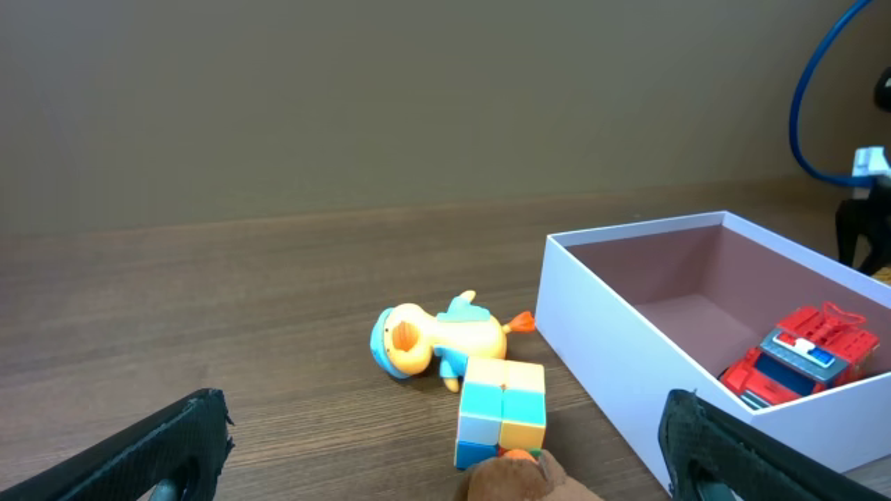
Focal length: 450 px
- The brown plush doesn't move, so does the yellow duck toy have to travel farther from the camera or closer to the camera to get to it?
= closer
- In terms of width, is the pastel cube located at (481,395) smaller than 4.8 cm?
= yes
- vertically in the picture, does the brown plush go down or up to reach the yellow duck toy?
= up
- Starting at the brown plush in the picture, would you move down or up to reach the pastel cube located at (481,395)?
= up
